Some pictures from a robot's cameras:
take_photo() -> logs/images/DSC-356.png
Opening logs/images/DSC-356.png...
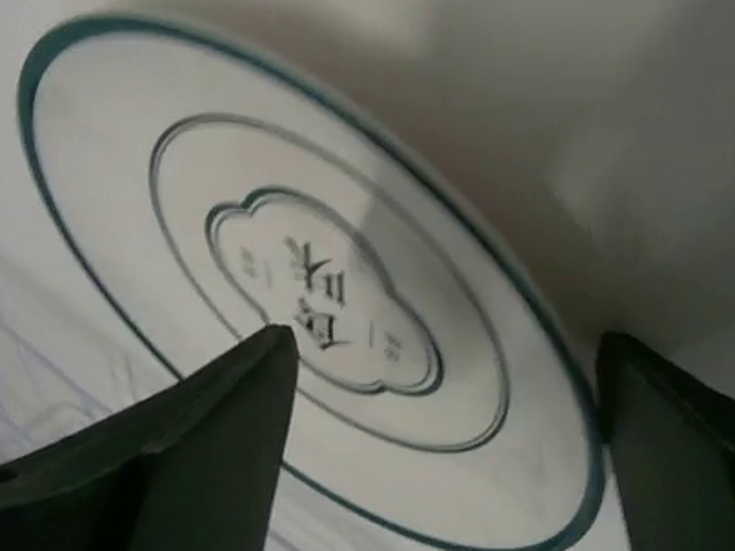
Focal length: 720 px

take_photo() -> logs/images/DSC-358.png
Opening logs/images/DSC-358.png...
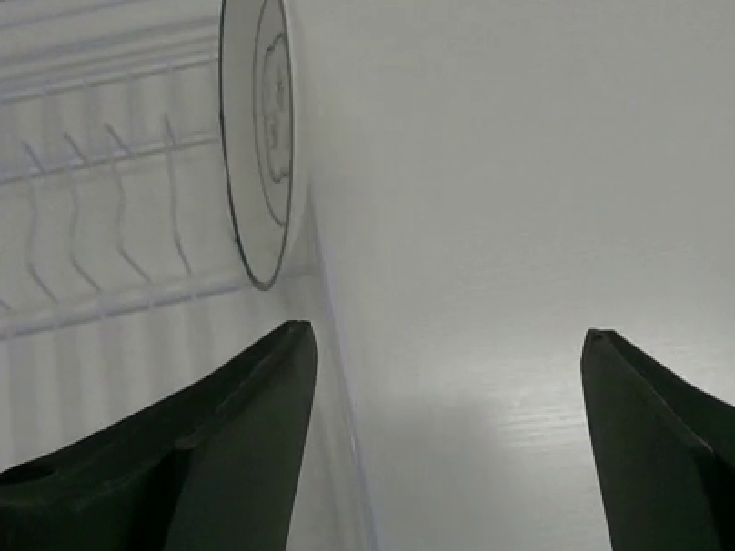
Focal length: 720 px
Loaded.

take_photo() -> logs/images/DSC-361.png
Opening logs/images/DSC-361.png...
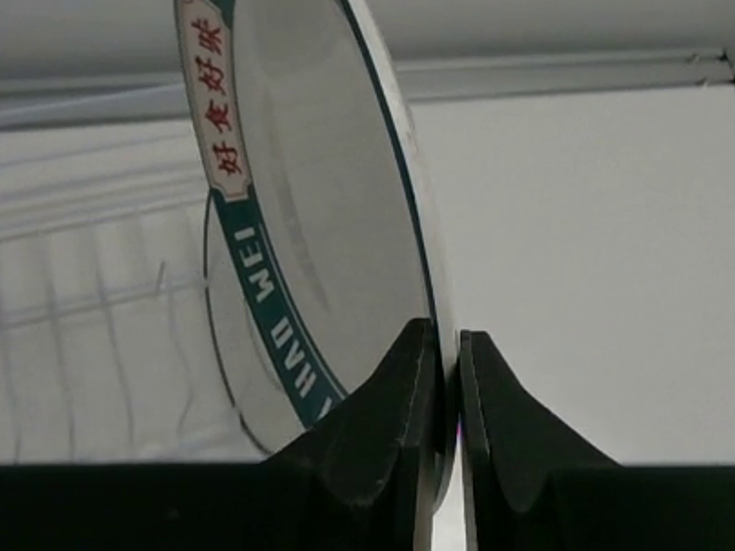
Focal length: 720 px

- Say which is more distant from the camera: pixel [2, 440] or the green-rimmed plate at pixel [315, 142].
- Pixel [2, 440].
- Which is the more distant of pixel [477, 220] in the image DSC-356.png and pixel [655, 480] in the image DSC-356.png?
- Pixel [477, 220] in the image DSC-356.png.
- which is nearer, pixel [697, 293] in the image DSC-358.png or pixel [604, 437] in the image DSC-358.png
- Pixel [604, 437] in the image DSC-358.png.
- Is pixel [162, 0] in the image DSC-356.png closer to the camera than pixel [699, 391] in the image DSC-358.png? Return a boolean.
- False
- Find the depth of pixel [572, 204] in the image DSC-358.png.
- 47.6 cm.
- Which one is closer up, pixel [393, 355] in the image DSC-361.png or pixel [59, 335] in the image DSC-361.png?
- Pixel [393, 355] in the image DSC-361.png.
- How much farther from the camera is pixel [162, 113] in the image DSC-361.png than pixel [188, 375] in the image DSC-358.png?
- 7.8 cm.
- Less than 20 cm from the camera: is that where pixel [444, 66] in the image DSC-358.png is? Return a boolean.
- False
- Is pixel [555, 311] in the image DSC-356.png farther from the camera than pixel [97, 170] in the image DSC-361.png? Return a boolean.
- False
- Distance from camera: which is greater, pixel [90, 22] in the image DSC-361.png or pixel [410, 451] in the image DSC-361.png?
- Pixel [90, 22] in the image DSC-361.png.
